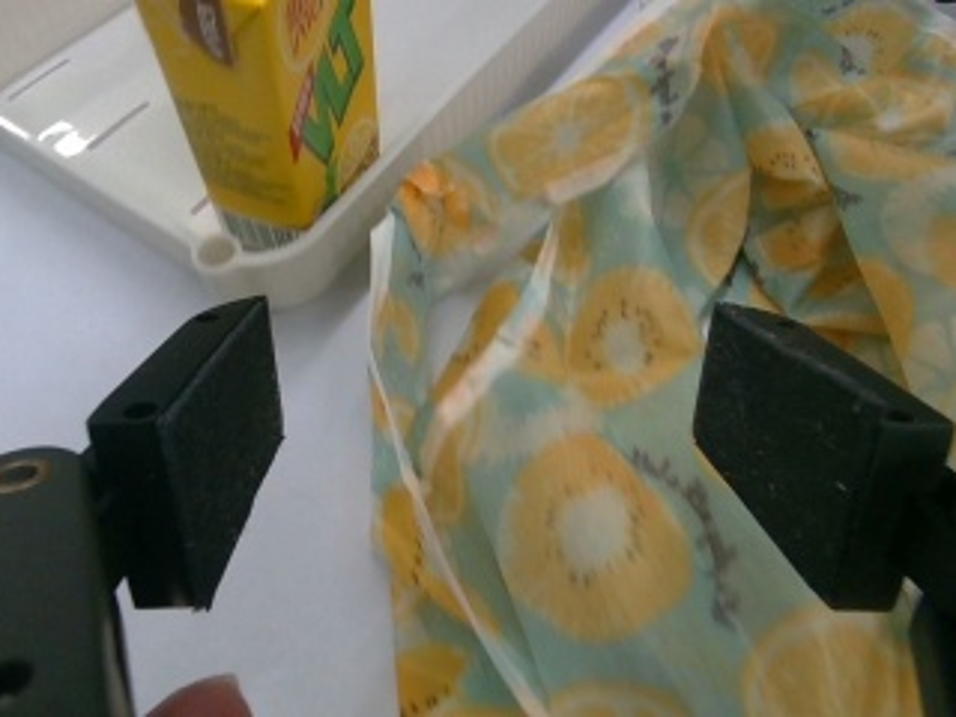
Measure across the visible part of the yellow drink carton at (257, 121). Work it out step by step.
Physical size ≈ 6.9 cm
Endpoints: (184, 126), (375, 115)
Apparent size = √((375 − 184)² + (126 − 115)²) = 191 px
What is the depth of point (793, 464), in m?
0.089
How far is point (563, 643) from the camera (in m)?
0.133
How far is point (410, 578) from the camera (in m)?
0.169
